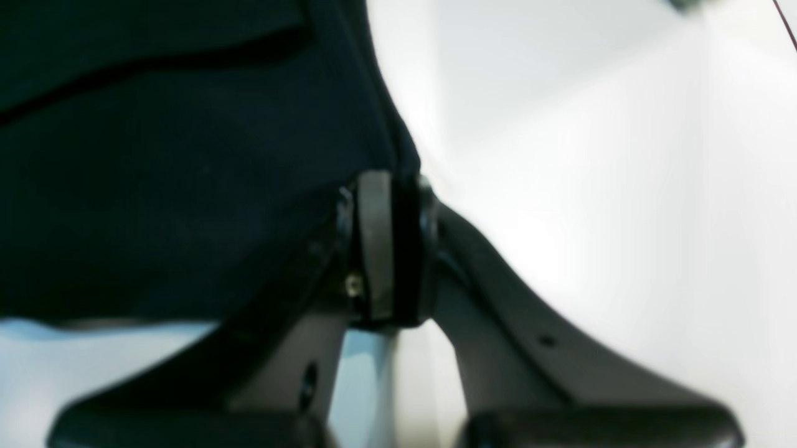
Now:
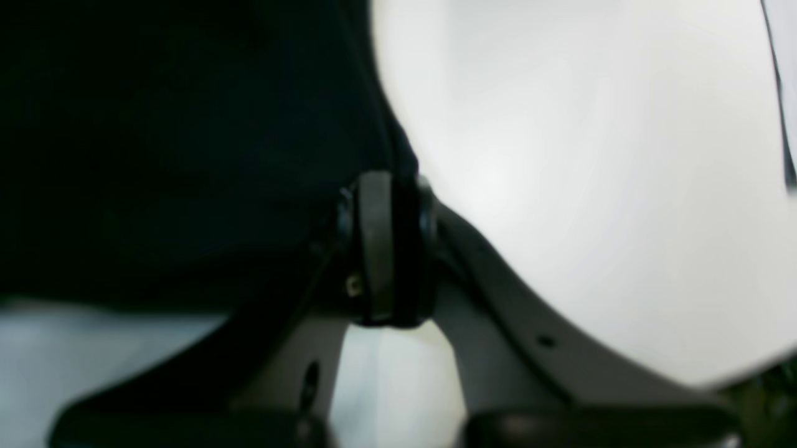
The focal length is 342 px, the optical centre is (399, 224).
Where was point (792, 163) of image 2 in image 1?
out of view
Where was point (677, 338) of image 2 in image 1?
out of view
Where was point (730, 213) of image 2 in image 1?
out of view
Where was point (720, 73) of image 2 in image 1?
out of view
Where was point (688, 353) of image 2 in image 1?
out of view
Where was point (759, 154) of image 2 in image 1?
out of view
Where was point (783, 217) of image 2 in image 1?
out of view
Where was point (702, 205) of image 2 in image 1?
out of view
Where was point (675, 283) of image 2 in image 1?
out of view
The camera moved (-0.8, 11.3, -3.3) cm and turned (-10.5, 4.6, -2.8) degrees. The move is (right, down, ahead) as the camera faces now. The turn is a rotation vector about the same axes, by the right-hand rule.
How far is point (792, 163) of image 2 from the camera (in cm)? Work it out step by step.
Match in image 1: out of view, so can't triangulate
Depth by eye ≈ 23.1 cm
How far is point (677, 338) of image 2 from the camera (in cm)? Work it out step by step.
Match in image 1: out of view, so can't triangulate
Depth by eye ≈ 20.7 cm
